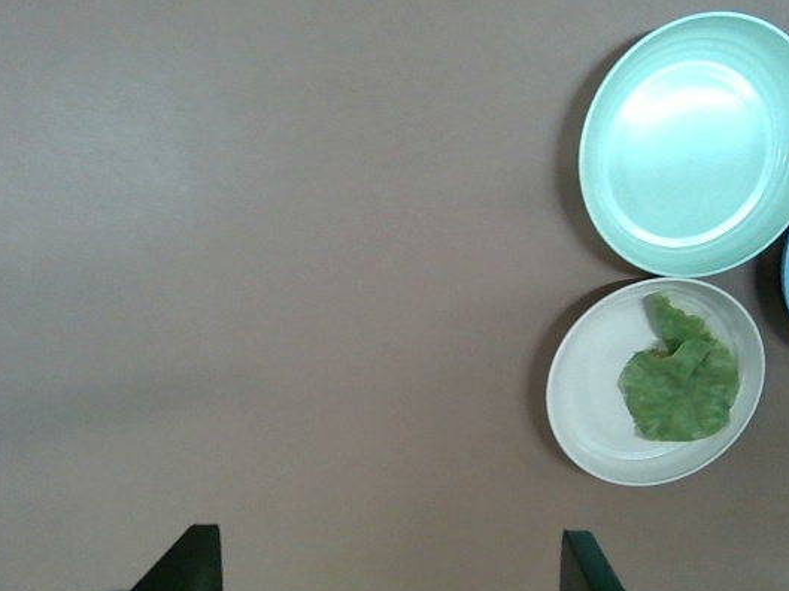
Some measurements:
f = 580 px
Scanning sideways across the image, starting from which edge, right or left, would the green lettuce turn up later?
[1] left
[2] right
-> [1]
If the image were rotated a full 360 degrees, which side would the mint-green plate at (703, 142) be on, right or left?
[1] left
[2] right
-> [2]
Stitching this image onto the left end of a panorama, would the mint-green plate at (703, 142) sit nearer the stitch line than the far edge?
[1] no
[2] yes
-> [2]
